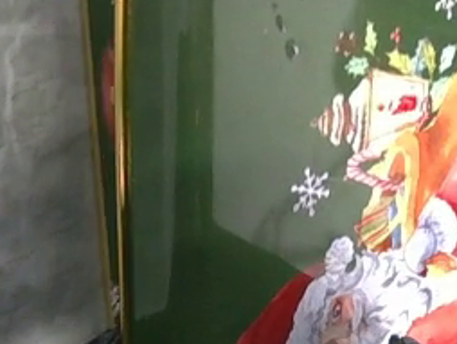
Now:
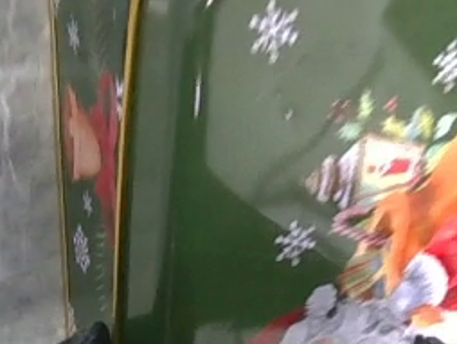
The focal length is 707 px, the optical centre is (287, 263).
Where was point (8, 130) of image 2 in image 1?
[10, 94]
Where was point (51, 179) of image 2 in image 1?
[56, 149]
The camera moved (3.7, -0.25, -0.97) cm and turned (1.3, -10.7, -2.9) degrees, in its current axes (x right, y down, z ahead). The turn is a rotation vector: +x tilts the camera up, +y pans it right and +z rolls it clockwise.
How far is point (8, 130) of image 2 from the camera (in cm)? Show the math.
Match in image 1: (10, 94)
Lens distortion: small
Corrected for the turn = (10, 94) rotated by (-1.3, 10.7, 2.9) degrees = (162, 109)
Shift in x = 162 - 8 = 154 px
Pixels from centre = 162 - 287 = -125 px
Depth = (focal length * move right - pixels from centre * move ahead) / shift = (707 * 3.7 - (-125) * (-0.97)) / 154 = (2615.9 - 121.25) / 154 = 2494.65 / 154 = 16.2 cm
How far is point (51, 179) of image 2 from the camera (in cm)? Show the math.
Match in image 1: (56, 149)
Lens distortion: small
Corrected for the turn = (56, 149) rotated by (-1.3, 10.7, 2.9) degrees = (201, 162)
Shift in x = 201 - 51 = 150 px
Pixels from centre = 201 - 287 = -86 px
Depth = (focal length * move right - pixels from centre * move ahead) / shift = (707 * 3.7 - (-86) * (-0.97)) / 150 = (2615.9 - 83.42) / 150 = 2532.48 / 150 = 16.9 cm
